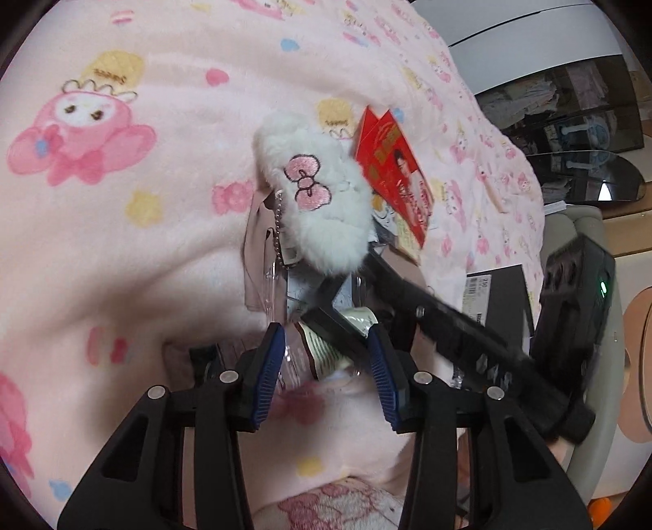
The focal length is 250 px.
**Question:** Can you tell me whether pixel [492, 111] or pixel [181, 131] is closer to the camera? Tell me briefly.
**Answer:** Pixel [181, 131].

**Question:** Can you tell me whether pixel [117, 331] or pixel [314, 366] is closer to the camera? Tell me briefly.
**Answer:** Pixel [117, 331].

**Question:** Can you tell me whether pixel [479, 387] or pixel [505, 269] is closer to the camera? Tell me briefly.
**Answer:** Pixel [479, 387].

